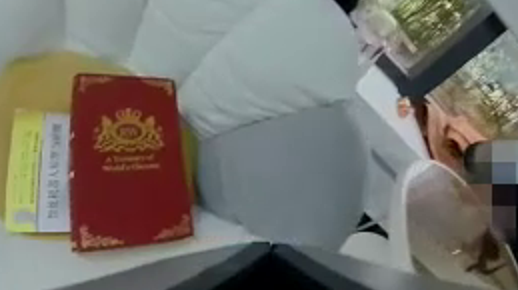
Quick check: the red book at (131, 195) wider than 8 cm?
Yes.
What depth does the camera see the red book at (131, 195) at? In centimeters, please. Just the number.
41.0
